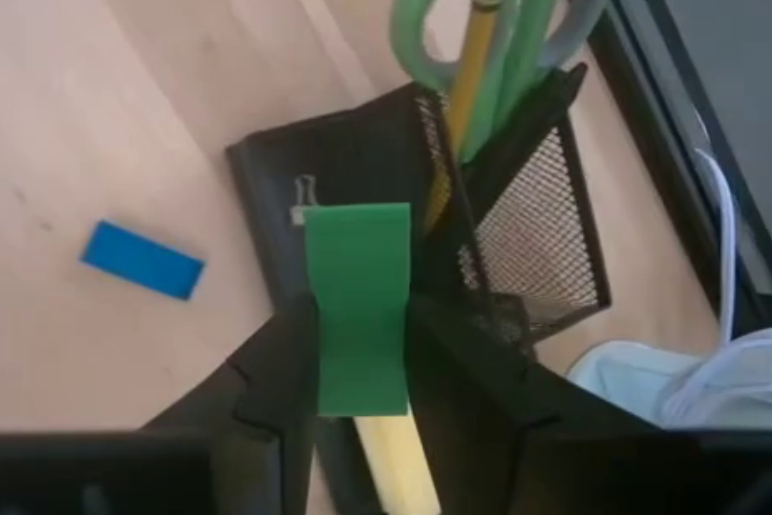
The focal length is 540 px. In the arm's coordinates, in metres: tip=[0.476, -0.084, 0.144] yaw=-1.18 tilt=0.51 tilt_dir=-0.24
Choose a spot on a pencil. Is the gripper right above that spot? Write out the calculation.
Pencil: at (475, 35)
Spot straight below the gripper: (368, 326)
Gap right in the image ≈ 0.043 m
Gap up in the image ≈ 0.076 m
Image right, in the arm's axes = (cos(yaw), sin(yaw)) = (cos(-1.18), sin(-1.18)) = (0.381, -0.925)
Image up, in the arm's axes = (-sin(yaw), cos(yaw)) = (0.925, 0.381)
Move = gap right × image right + gap up × image up = 0.043 × (0.381, -0.925) + 0.076 × (0.925, 0.381) = (0.087, -0.011) m
New position = tip + move = (0.476, -0.084) + (0.087, -0.011) = (0.563, -0.095) m
Distance to move = √(0.087² + (-0.011)²) = 0.088 m
Lined up (within 0.02 m)? 0.088 ≥ 0.02, so no
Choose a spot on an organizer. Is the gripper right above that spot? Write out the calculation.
Organizer: at (515, 244)
Spot straight below the gripper: (368, 326)
Gap right in the image ≈ 0.095 m
Gap up in the image ≈ 0.019 m
Image right, in the arm's axes = (cos(yaw), sin(yaw)) = (cos(-1.18), sin(-1.18)) = (0.381, -0.925)
Image up, in the arm's axes = (-sin(yaw), cos(yaw)) = (0.925, 0.381)
Move = gap right × image right + gap up × image up = 0.095 × (0.381, -0.925) + 0.019 × (0.925, 0.381) = (0.054, -0.081) m
New position = tip + move = (0.476, -0.084) + (0.054, -0.081) = (0.530, -0.165) m
Distance to move = √(0.054² + (-0.081)²) = 0.097 m
Lined up (within 0.02 m)? 0.097 ≥ 0.02, so no
